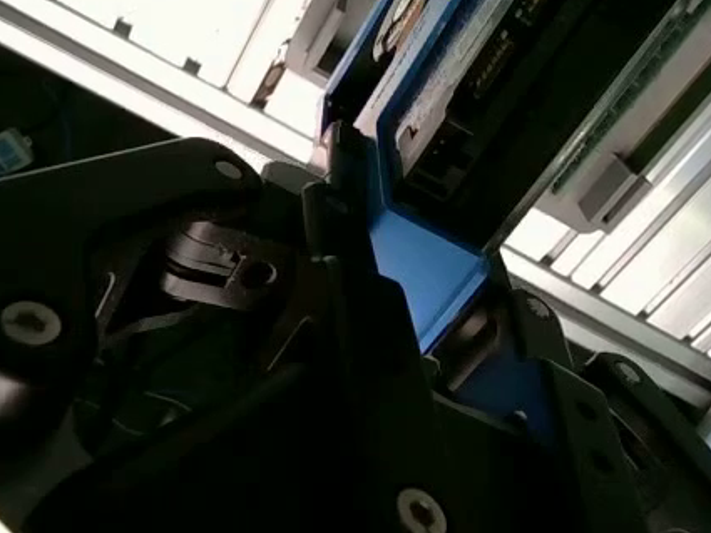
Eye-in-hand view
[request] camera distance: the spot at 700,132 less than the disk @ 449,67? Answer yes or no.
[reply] No
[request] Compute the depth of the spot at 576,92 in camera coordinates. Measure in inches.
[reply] 4.9
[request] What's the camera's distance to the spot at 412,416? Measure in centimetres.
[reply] 7.8
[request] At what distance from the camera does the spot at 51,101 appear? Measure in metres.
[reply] 1.192
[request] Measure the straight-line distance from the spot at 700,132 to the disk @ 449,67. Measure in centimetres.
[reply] 28.8
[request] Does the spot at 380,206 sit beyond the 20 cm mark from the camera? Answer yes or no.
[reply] No
